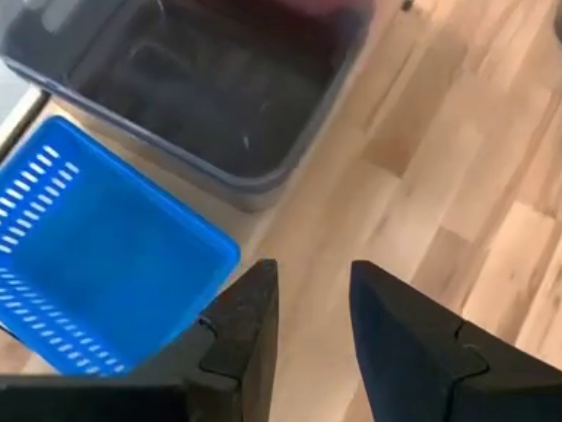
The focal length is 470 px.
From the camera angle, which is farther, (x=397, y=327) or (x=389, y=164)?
(x=389, y=164)

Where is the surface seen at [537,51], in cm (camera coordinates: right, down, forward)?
(22.7, -14.1, 41.3)

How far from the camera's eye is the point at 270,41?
39.7cm

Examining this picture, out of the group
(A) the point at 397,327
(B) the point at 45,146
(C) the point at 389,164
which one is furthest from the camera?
(C) the point at 389,164

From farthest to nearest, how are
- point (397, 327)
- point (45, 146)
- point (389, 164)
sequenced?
1. point (389, 164)
2. point (45, 146)
3. point (397, 327)

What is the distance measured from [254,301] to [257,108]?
321 millimetres

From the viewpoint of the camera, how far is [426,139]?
1.301ft

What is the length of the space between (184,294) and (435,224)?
0.20 metres

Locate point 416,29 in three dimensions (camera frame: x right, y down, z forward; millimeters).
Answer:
(122, -163, 421)

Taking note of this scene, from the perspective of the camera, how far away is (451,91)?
0.41 metres

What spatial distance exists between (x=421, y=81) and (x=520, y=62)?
0.296 ft

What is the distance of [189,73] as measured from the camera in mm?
391

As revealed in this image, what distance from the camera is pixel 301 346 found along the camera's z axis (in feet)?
1.18

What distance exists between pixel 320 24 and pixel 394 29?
0.10 meters

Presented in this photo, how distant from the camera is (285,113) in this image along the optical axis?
387 millimetres

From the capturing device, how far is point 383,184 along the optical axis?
38.8 cm

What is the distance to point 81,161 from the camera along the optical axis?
0.33 metres

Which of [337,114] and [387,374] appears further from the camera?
[337,114]

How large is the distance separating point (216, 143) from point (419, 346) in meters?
0.33

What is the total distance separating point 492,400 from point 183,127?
0.36 meters

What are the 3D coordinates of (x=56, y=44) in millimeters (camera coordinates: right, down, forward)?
(-159, -118, 329)

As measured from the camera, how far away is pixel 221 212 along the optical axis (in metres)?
0.37

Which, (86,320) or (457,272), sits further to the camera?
(457,272)
